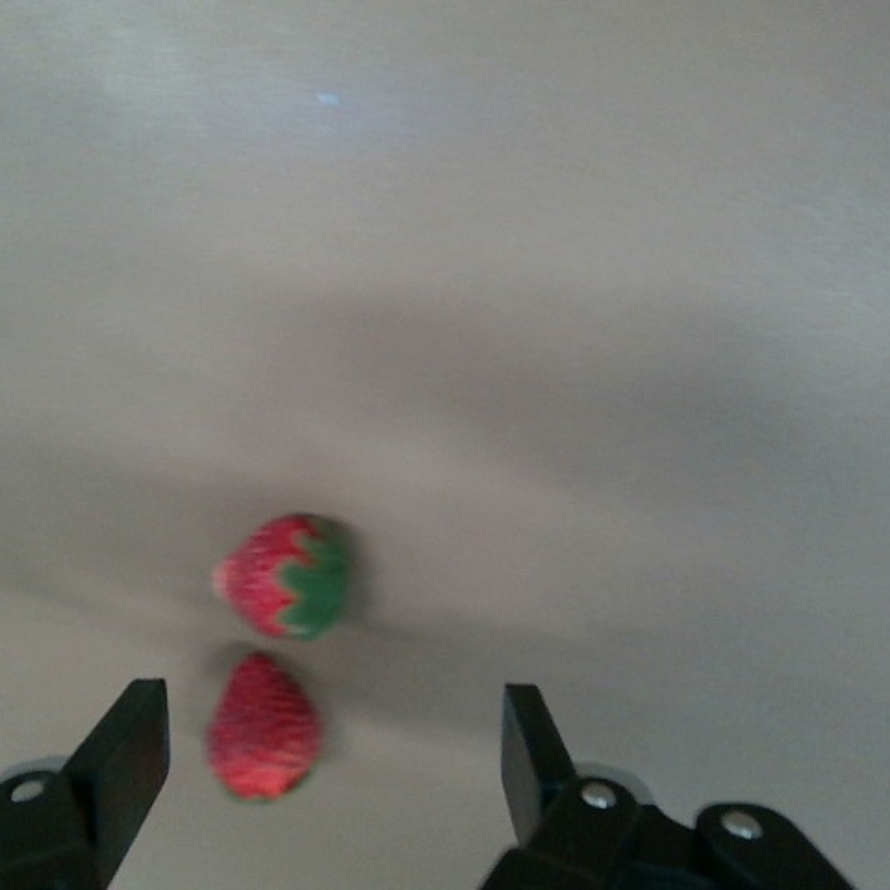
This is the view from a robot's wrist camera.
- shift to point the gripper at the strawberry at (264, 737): 2.2 cm left, 2.2 cm down
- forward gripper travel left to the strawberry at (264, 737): 2.8 cm
